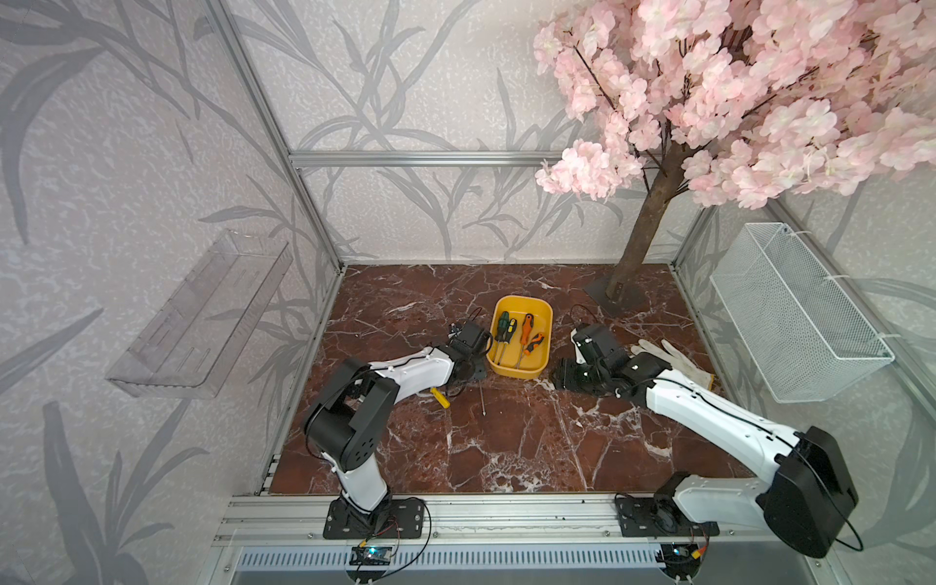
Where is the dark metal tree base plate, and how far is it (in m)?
(637, 301), 1.126 m
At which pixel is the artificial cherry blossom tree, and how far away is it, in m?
(754, 104), 0.565 m
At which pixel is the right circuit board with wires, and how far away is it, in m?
(683, 560), 0.726 m
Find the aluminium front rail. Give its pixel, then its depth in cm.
(246, 517), 76.3 cm
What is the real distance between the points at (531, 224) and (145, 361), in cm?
95.9
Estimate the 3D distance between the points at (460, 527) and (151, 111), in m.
0.945
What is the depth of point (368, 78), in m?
0.830
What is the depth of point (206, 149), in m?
0.717
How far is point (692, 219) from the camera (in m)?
1.138
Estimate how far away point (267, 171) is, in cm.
90.3
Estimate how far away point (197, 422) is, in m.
0.695
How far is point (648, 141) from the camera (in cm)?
67.2
